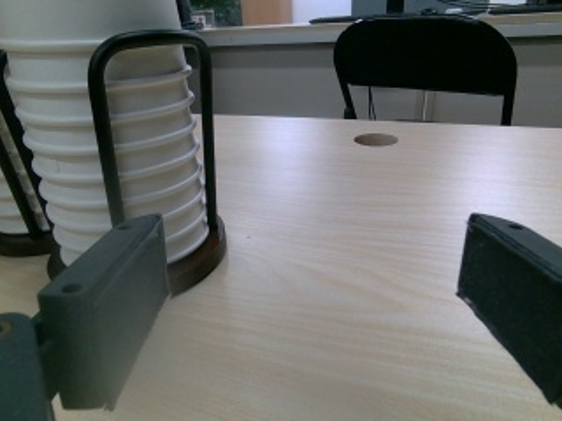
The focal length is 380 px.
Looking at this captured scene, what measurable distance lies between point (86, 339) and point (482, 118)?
160.2 cm

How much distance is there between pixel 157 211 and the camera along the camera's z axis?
0.646 ft

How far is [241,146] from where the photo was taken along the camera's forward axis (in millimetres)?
444

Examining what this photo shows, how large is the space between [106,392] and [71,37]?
14.4 cm

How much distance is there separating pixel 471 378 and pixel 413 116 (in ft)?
4.891

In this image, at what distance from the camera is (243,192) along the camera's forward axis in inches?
12.98

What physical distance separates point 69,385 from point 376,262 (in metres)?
0.186

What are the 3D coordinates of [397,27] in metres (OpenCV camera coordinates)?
(0.266, -0.417, 0.863)

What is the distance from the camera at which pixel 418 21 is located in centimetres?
82.7

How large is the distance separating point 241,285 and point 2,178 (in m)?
0.167

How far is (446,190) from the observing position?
12.13 inches

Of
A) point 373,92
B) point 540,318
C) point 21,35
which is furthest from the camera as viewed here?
point 373,92

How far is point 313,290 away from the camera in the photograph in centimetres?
20.8

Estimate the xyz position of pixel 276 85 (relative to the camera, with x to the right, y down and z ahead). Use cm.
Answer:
(-1.9, -54.0, 164.0)

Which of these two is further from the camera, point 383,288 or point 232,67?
point 232,67

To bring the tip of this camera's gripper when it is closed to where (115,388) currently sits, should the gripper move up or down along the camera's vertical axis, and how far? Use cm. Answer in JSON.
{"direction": "down", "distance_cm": 2.7}

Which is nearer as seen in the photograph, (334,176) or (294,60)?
(334,176)

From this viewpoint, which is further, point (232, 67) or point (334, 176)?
point (232, 67)

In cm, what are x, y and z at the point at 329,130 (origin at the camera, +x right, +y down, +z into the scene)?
(6.1, -10.0, 48.0)

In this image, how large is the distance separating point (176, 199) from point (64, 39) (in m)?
0.087

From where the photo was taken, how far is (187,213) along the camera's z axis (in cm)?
21.2

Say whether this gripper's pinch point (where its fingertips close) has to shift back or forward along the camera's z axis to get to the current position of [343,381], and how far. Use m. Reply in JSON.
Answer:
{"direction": "forward", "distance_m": 0.043}

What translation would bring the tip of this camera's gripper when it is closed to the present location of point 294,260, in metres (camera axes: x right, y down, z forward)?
(-0.001, 0.024, 0.123)

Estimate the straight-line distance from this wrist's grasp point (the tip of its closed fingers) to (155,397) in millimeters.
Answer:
101

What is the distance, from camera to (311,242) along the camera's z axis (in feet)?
0.824

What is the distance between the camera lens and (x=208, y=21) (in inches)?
72.86

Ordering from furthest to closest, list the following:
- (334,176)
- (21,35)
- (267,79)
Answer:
(267,79)
(334,176)
(21,35)
